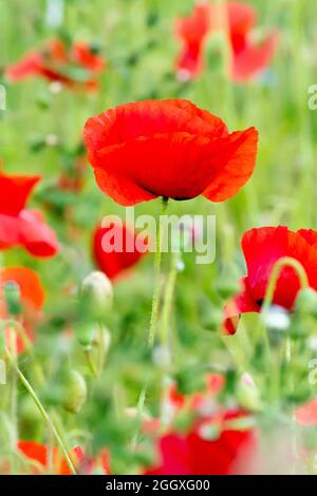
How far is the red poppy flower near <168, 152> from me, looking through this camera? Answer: approx. 0.794 m
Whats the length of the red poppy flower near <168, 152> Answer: approx. 0.068 m
